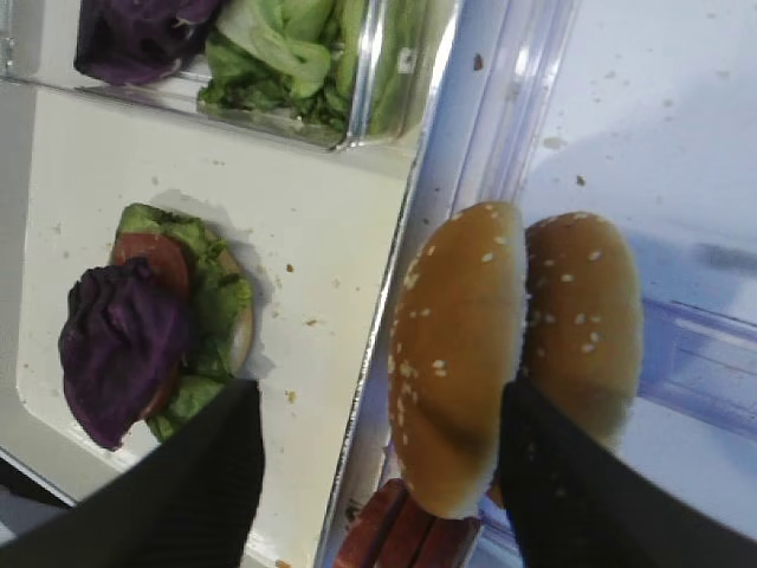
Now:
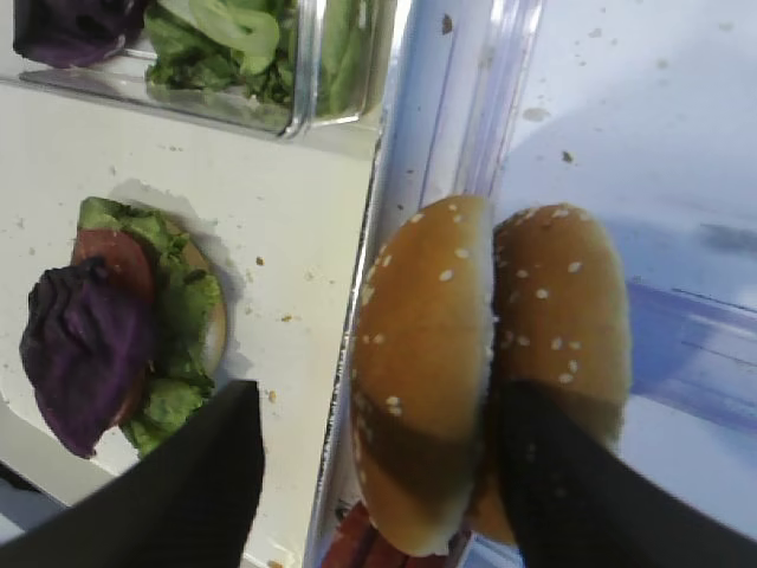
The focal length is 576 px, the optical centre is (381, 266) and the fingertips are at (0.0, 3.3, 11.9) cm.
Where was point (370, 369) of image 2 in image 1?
[417, 339]
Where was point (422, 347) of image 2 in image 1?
[466, 317]
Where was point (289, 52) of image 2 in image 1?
[337, 80]
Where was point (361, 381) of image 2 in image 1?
[408, 351]
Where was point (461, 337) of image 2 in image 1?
[500, 309]
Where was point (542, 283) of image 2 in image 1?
[566, 269]
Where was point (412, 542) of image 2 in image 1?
[444, 502]
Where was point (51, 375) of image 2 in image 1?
[88, 367]
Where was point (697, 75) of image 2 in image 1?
[698, 114]
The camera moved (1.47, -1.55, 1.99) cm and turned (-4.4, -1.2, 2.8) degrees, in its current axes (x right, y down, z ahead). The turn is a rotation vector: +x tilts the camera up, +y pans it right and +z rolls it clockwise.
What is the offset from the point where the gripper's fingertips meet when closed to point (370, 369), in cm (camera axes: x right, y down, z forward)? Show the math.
Match in image 1: (417, 339)
Lens distortion: small
With the camera's turn undone = (417, 339) rotated by (4.4, 1.2, -2.8) degrees = (431, 292)
Disparity in y = 292 - 369 = -77 px
Pixels from centre = 292 - 266 = 26 px
Depth = (focal length · move down - pixels from centre · move ahead) / disparity = (576 · (-1.55) - 26 · 1.99) / (-77) = (-892.8 - 51.74) / (-77) = -944.54 / (-77) = 12.3 cm
Right of the camera = (x - centre x) · depth / focal length = (370 - 381) · 12.3 / 576 = -0.2 cm
Down from the camera = (y - centre y) · depth / focal length = (369 - 266) · 12.3 / 576 = 2.2 cm
Offset = (right, down, depth) - fingertips = (-0.2, 2.2, 12.3) - (0.0, 3.3, 11.9) = (-0.2, -1.1, 0.4) cm
Between the fingers? maybe
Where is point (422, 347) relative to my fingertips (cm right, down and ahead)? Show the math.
Match in image 1: (466, 317)
Lens distortion: small
With the camera's turn undone = (466, 317) rotated by (4.4, 1.2, -2.8) degrees = (479, 268)
Disparity in y = 268 - 347 = -79 px
Pixels from centre = 268 - 266 = 2 px
Depth = (focal length · move down - pixels from centre · move ahead) / disparity = (576 · (-1.55) - 2 · 1.99) / (-79) = (-892.8 - 3.98) / (-79) = -896.78 / (-79) = 11.4 cm
Right of the camera = (x - centre x) · depth / focal length = (422 - 381) · 11.4 / 576 = 0.8 cm
Down from the camera = (y - centre y) · depth / focal length = (347 - 266) · 11.4 / 576 = 1.6 cm
Offset = (right, down, depth) - fingertips = (0.8, 1.6, 11.4) - (0.0, 3.3, 11.9) = (0.8, -1.7, -0.5) cm
Between the fingers? maybe
